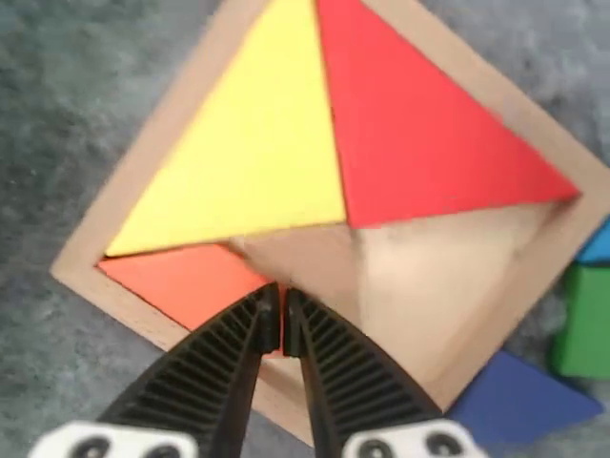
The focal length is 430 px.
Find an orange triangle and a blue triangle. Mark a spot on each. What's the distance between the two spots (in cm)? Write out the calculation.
Orange triangle: pixel (192, 281), depth ≈ 12.8 cm
Blue triangle: pixel (513, 405), depth ≈ 14.5 cm
Offset in the image plane ≈ 11.2 cm
Depth offset = 14.5 − 12.8 = 1.7 cm
Distance = √(offset in the image plane² + depth offset²) = √(11.2² + 1.7²) = 11.3 cm
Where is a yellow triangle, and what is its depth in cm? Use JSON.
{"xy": [253, 167], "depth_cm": 12.2}
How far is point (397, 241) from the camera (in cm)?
13.7
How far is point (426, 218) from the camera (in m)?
0.136
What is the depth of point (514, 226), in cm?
13.6
